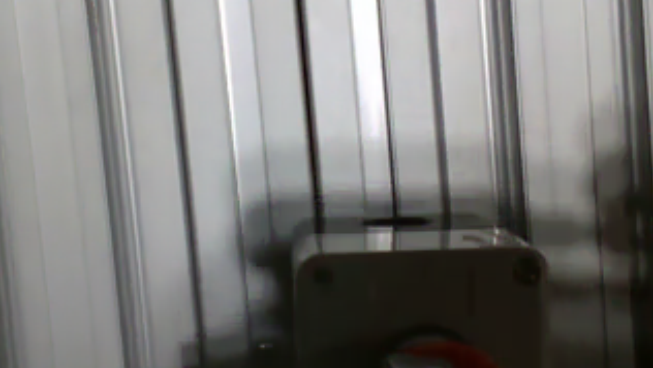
how far away is pixel (236,48) from the camera in this shot
Measure in centimeters.
Answer: Pixel (236,48) is at a depth of 32.2 cm.
Where in the image do you see the box, and how far from the camera (in centimeters)?
Answer: (414,294), 26.8 cm
Give me the depth of pixel (414,352). Measure in centimeters.
Answer: Measured from the camera, pixel (414,352) is 23.8 cm away.
